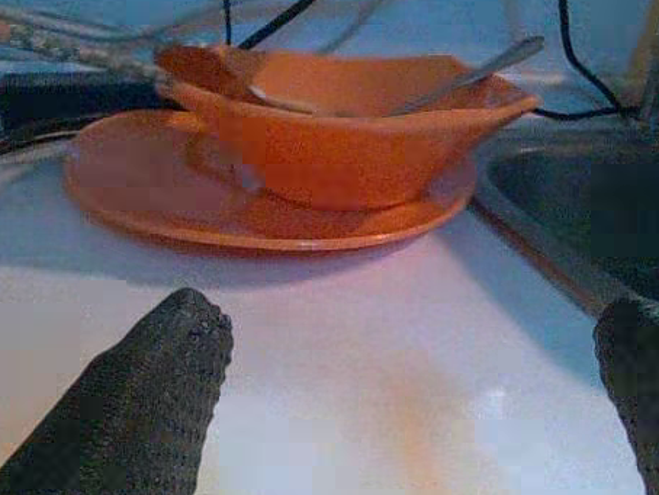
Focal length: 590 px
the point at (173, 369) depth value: 7.9 cm
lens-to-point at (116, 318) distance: 20.4 cm
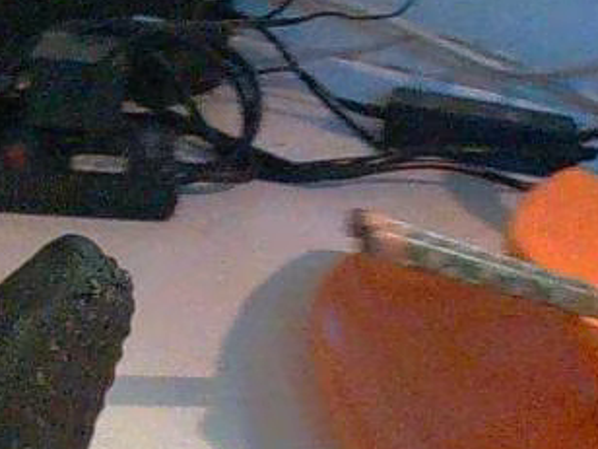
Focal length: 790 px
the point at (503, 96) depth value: 53.8 cm
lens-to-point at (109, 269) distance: 9.9 cm
